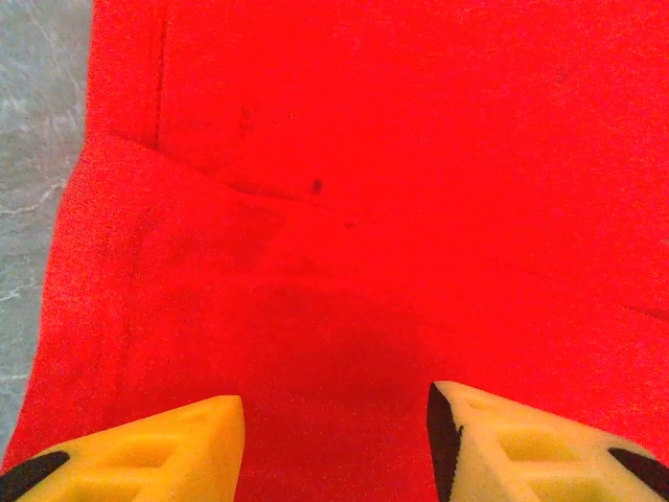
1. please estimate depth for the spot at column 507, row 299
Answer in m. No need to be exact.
0.11 m
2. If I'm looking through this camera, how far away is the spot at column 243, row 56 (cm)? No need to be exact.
10 cm
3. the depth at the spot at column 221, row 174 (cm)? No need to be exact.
10 cm
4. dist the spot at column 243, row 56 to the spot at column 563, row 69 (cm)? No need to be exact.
8 cm
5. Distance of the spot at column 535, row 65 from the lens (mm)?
101 mm
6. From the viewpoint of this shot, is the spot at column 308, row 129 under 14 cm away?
yes
